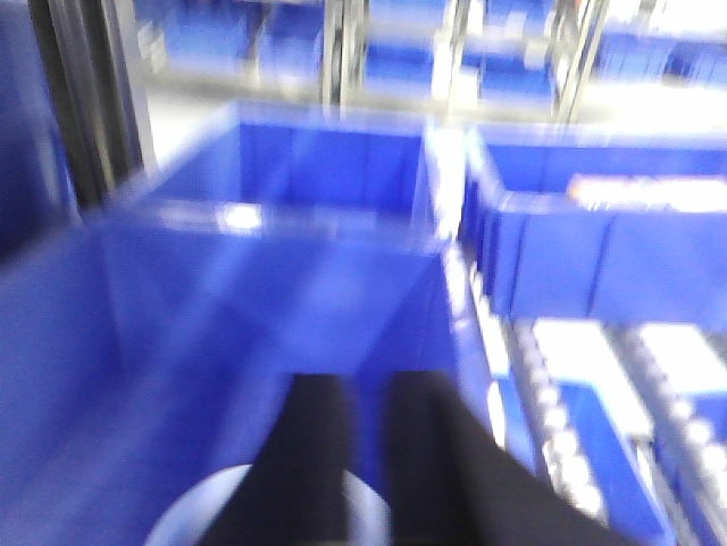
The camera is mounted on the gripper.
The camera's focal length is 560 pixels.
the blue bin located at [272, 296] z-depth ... 55.4 centimeters
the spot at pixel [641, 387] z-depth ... 68.8 centimeters
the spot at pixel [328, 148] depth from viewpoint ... 94.3 centimeters
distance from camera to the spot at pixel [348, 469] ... 8.8 centimeters
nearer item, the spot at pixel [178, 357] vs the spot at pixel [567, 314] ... the spot at pixel [178, 357]
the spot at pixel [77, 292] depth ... 49.8 centimeters
